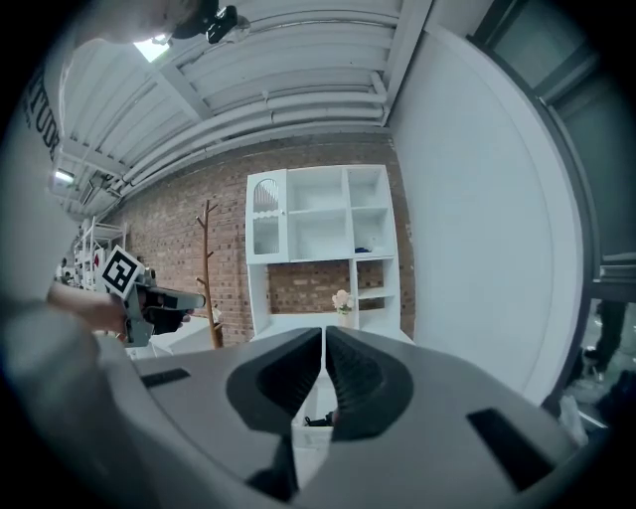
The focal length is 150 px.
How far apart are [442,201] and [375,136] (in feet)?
3.334

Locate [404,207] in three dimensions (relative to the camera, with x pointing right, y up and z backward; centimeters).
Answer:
(74.7, 42.0, -122.9)

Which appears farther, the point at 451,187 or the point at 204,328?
the point at 204,328

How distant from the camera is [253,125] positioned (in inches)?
41.22

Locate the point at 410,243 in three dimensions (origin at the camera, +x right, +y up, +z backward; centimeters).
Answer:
(78.3, 9.5, -121.6)

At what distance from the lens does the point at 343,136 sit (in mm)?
1283

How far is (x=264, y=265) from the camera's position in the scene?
120.3 centimetres

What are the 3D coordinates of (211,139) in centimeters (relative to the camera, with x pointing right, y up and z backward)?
(-109.5, 112.7, -106.9)

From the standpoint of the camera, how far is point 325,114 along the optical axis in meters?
1.022

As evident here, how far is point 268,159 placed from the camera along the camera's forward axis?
4.254ft

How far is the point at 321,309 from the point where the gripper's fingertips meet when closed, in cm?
117.9

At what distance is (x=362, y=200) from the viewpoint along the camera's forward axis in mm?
1159

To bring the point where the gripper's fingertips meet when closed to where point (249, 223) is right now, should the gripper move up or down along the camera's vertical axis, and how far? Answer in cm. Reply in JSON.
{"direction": "up", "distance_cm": 25.7}

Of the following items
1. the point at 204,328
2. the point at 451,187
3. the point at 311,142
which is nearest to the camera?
the point at 451,187

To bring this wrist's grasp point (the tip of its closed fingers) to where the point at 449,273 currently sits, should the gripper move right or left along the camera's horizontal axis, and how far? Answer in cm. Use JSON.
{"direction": "right", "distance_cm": 82.4}

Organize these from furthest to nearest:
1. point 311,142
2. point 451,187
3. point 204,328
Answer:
1. point 311,142
2. point 204,328
3. point 451,187

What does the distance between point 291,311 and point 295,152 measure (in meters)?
1.475

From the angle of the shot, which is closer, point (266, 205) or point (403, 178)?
point (266, 205)

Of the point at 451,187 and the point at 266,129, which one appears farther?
the point at 266,129

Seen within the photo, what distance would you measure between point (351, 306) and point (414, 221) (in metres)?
0.906

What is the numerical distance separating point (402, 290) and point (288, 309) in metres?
1.003

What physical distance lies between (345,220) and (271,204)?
51.9 centimetres

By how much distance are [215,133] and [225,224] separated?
93.4 centimetres

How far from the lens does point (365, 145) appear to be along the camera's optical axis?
126.8 cm

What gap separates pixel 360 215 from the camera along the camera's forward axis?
3.437 feet

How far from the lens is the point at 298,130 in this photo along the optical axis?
125.7 centimetres

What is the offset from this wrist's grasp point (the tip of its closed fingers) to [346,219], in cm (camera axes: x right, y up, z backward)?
(16.5, 27.9, -85.4)
